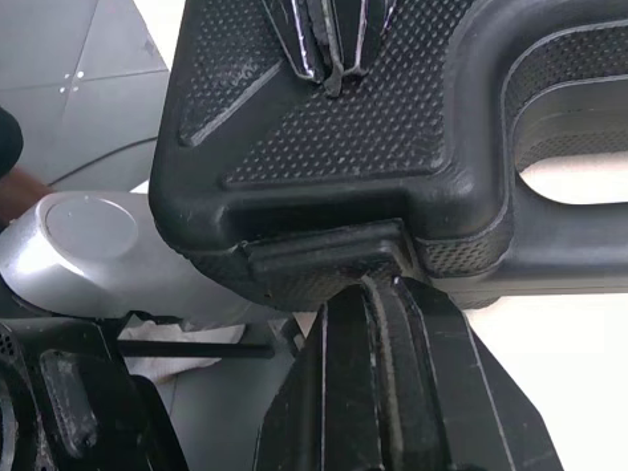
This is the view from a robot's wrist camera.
The small latch at x=321, y=255 appears at a camera distance of 94 mm.
The straight-line distance between the spot at pixel x=394, y=361 and the small latch at x=321, y=255 is 32 mm.
The camera's distance to the spot at pixel x=140, y=419 comes out to 292 mm.
Seen from the camera, the spot at pixel x=223, y=55 lies at a depth of 104 mm.
The spot at pixel x=428, y=120 lies at roughly 84 mm from the camera.
Seen from the camera, the spot at pixel x=185, y=145 lies at a depth of 100 mm.
Between the spot at pixel x=429, y=45 and the spot at pixel x=599, y=112, the lens is nearest to the spot at pixel x=429, y=45.
